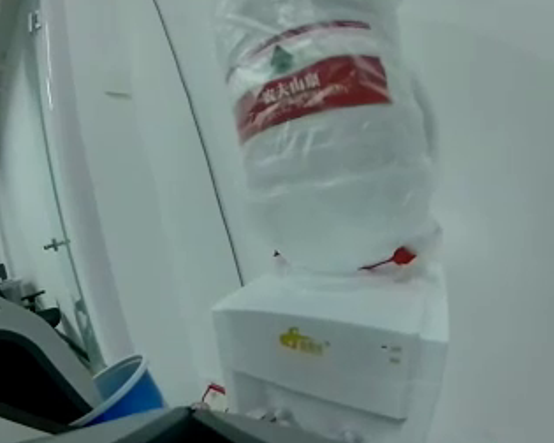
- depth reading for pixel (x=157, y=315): 74.7cm
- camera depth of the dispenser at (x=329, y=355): 27.3cm
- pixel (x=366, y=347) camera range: 25.3cm
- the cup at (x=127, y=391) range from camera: 9.8cm
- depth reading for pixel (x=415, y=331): 23.8cm
